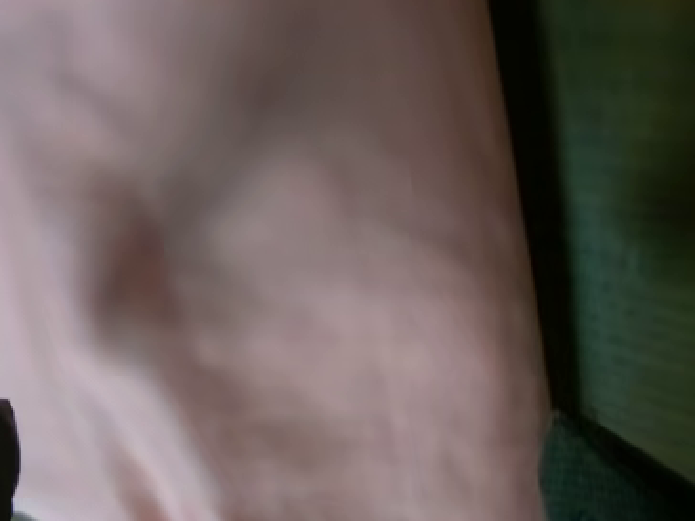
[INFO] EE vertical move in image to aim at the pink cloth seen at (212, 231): up
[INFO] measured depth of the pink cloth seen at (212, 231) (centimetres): 13.1
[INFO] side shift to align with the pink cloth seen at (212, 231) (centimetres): left 1.4
